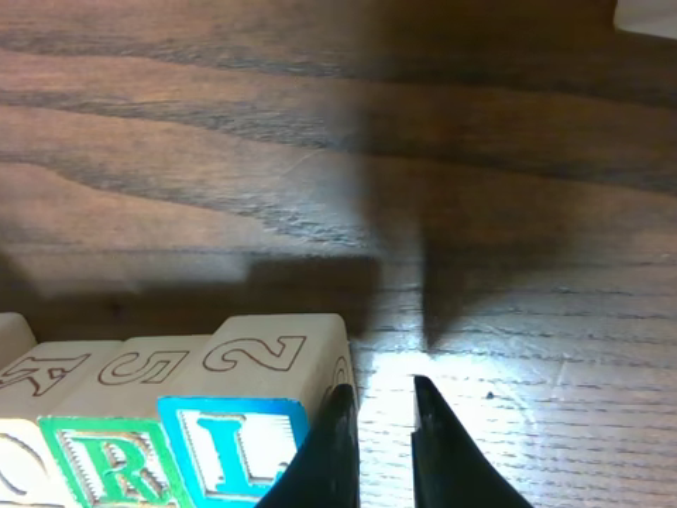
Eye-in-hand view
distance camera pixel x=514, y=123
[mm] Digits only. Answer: 82
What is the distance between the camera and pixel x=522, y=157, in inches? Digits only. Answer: 3.3
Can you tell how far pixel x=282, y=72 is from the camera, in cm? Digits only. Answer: 8.9
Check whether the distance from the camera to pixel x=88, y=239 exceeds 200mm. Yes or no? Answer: No.
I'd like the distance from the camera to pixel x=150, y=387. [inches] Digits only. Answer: 3.9
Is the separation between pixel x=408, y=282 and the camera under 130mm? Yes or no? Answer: Yes.
